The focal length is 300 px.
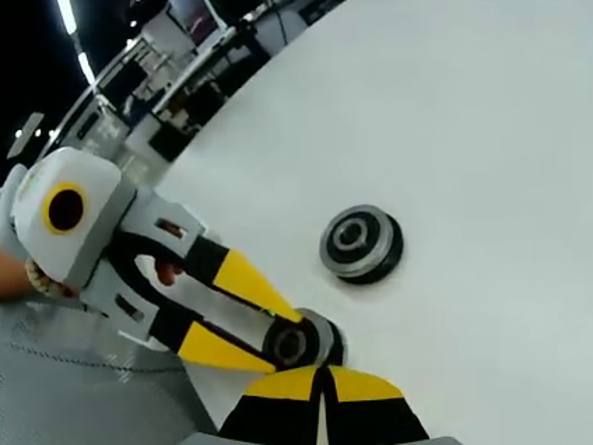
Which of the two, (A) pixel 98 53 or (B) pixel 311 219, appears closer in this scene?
(B) pixel 311 219

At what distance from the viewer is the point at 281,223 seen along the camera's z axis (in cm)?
22.6

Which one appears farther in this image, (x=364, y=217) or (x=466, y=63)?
(x=466, y=63)

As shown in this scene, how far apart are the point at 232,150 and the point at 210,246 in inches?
10.25

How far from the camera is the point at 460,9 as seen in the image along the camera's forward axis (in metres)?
0.274

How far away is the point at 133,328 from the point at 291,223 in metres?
0.132

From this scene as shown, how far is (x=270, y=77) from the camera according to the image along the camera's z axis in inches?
19.76

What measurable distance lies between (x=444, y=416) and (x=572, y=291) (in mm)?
77

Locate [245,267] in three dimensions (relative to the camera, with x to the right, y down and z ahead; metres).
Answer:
(-0.025, 0.022, 0.142)

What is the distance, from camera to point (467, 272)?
0.121 m

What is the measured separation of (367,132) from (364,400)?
7.98 inches

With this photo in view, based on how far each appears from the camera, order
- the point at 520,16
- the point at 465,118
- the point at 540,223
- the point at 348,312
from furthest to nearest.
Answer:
the point at 520,16, the point at 465,118, the point at 348,312, the point at 540,223

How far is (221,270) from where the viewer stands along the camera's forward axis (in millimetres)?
141

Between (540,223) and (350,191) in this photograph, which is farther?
(350,191)

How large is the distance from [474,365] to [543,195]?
0.093 m

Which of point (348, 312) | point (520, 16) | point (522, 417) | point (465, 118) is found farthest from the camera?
point (520, 16)

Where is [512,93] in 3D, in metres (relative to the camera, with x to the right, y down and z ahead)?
(0.154, -0.095, 0.157)

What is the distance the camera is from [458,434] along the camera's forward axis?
83 mm

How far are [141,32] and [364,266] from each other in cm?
606.2

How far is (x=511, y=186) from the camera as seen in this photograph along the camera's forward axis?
5.01 inches

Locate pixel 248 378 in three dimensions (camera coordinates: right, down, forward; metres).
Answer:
(-0.031, 0.095, 0.162)

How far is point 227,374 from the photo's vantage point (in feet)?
0.569

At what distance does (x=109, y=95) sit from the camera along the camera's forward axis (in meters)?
2.802
